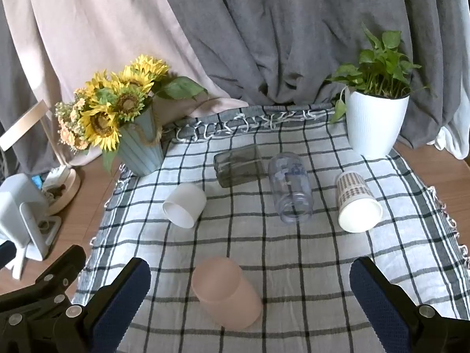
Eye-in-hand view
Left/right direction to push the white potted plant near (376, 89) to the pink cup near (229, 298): left.
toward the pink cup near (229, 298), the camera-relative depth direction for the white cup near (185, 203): closer
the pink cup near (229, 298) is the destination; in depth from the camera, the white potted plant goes closer
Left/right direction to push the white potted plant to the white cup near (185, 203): left.
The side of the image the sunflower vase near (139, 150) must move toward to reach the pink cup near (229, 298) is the right.
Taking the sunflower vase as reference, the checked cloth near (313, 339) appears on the right side in the photo.
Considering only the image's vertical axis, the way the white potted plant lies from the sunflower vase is up.
